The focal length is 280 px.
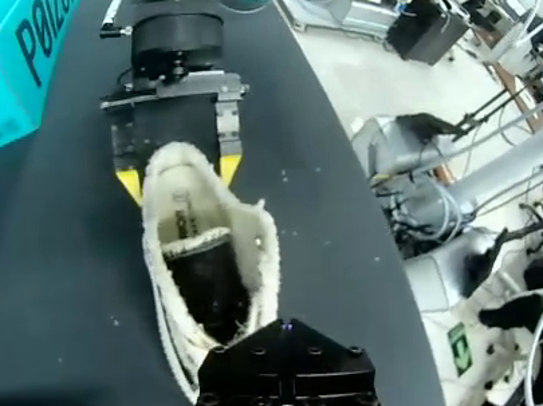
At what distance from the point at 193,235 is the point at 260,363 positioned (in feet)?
0.608

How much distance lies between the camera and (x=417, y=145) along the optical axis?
103.9 cm

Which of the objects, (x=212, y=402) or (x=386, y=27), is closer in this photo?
(x=212, y=402)

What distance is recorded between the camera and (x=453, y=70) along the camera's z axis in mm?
2108

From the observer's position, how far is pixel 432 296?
0.859 meters

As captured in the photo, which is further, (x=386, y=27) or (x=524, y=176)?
(x=386, y=27)

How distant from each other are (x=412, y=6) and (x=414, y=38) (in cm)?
25.8

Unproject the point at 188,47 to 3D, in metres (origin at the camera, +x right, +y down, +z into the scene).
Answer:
(-0.059, -0.110, 0.173)

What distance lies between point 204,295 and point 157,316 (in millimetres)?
70

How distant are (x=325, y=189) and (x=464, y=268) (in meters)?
0.888

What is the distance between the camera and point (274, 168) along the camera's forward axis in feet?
1.055

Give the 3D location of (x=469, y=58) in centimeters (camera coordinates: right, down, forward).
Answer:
(224.5, -173.4, 236.3)

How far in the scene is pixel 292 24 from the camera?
156.8 centimetres

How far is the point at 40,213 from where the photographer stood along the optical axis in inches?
8.97

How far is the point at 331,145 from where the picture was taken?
0.358 meters

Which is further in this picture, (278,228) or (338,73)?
(338,73)

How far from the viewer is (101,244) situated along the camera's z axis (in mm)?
239

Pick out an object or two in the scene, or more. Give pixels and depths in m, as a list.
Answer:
- shoe (208,255): 0.206 m
